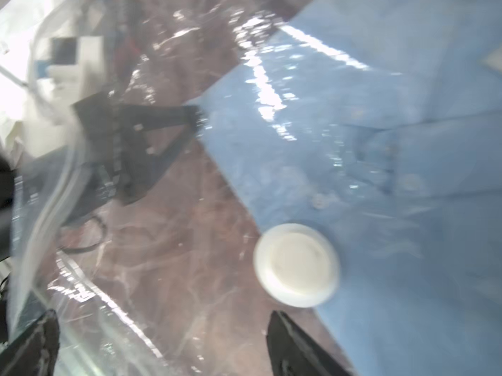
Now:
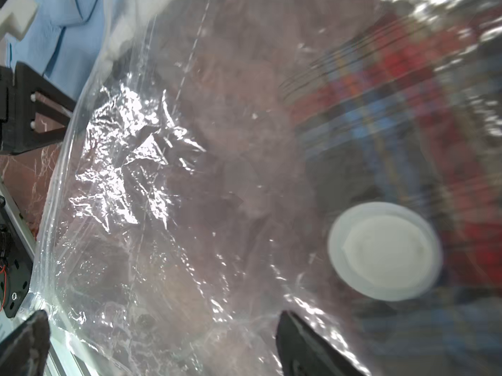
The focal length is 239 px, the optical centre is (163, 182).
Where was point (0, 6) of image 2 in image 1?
moved
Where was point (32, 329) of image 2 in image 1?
on the gripper
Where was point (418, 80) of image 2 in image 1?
hidden
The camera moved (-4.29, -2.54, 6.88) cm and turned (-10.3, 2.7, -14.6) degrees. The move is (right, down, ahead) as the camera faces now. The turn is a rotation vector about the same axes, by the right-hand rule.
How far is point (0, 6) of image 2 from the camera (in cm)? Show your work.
Same point in image 1: it moved, so can't triangulate
Depth ≈ 21.4 cm
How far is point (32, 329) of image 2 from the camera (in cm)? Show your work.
Same point in image 1: it moves with the camera, so can't triangulate
Depth ≈ 8.2 cm
